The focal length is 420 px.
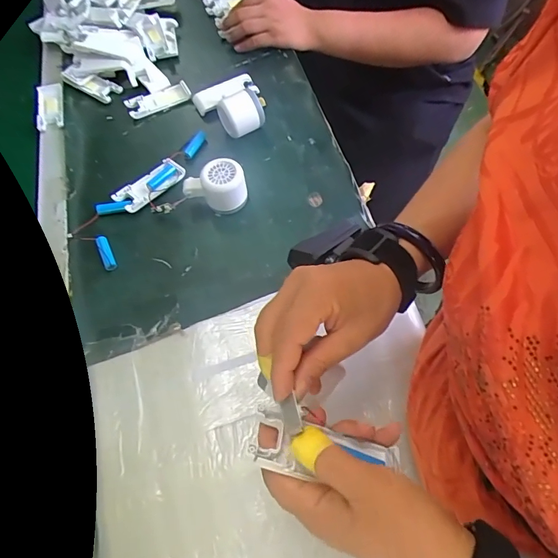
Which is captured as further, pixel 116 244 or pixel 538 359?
pixel 116 244

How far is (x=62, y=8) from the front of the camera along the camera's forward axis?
0.770 metres

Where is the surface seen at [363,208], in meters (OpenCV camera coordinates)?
(0.116, -0.096, 0.572)

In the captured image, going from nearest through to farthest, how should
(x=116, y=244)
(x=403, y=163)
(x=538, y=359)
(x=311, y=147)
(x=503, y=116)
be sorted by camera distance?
(x=538, y=359) < (x=503, y=116) < (x=116, y=244) < (x=311, y=147) < (x=403, y=163)

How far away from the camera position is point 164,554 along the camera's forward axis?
382 mm

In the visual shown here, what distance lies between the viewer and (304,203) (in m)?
0.585

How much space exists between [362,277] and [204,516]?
0.283 m

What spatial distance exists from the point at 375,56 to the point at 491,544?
80.3 cm

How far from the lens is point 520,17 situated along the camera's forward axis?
1.544 metres

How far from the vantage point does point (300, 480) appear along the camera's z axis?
0.857 feet

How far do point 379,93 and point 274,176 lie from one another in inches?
15.91

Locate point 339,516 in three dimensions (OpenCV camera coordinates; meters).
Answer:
(0.034, 0.134, 0.235)

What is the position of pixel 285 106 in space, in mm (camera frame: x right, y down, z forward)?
(10, -277, 669)

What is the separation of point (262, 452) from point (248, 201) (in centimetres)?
38.6

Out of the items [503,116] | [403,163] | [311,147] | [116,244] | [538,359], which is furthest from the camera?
[403,163]

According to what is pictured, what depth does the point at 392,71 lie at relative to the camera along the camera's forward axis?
0.840 m

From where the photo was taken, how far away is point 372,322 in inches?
11.24

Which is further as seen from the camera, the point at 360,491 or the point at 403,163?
the point at 403,163

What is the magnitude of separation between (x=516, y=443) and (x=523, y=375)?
3.2 cm

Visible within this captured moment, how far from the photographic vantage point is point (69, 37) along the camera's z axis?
2.403 feet

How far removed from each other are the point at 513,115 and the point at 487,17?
67.0 cm

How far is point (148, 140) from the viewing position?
2.239 feet

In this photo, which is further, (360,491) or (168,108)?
(168,108)
